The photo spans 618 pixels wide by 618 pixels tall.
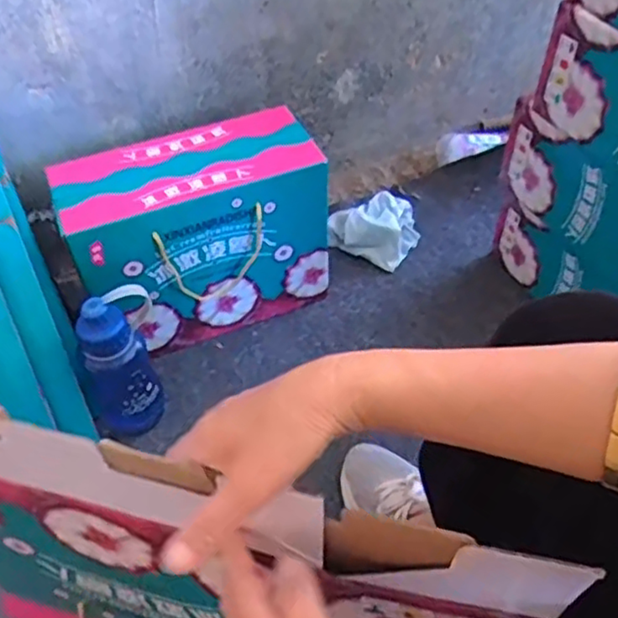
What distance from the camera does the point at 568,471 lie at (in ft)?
1.050

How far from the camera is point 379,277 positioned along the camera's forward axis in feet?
3.554

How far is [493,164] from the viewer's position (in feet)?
3.929

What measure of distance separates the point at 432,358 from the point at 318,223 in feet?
2.062

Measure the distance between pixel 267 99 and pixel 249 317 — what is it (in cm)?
34.4

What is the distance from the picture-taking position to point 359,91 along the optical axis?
112.5cm

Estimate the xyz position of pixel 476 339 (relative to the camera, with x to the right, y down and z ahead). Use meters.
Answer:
(0.261, 0.048, 1.028)

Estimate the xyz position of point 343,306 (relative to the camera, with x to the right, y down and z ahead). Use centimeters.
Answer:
(5.4, -0.3, 104.0)

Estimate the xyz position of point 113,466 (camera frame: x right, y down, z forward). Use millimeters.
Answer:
(-112, 90, 379)

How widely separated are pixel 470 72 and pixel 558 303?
93.3 cm

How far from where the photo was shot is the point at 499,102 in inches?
51.14

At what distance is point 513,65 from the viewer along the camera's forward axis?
1.262m

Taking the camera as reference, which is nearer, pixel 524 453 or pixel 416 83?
pixel 524 453

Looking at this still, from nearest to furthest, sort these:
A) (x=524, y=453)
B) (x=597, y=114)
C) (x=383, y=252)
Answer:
1. (x=524, y=453)
2. (x=597, y=114)
3. (x=383, y=252)

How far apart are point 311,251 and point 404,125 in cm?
41.6

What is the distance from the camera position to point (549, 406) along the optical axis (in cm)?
30.7

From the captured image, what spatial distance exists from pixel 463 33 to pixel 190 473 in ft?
3.401

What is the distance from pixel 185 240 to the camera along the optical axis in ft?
2.775

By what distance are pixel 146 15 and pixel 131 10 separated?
21mm

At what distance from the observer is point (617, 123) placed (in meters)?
0.752

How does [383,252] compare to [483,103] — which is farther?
[483,103]

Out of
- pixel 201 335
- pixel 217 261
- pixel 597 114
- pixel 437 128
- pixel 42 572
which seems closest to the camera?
pixel 42 572

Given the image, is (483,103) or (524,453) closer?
(524,453)
